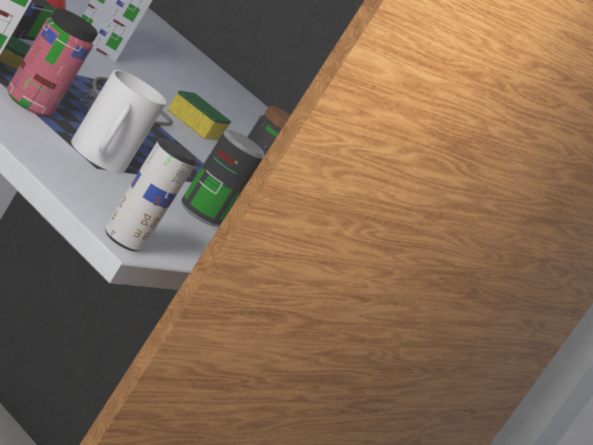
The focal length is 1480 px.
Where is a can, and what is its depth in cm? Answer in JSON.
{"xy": [222, 178], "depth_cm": 201.1}
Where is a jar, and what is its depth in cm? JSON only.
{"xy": [52, 62], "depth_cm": 199.5}
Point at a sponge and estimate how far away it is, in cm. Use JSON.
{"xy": [199, 115], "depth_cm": 244.1}
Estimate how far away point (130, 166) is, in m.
2.067
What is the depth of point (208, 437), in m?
1.878
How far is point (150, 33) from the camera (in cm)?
292.7
